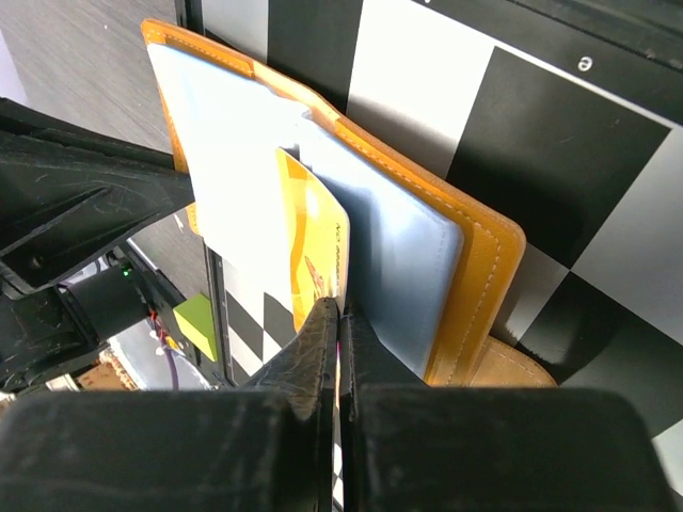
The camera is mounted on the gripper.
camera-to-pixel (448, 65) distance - 10 cm
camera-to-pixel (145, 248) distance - 43 cm
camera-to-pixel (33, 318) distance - 39 cm
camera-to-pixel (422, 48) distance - 10 cm
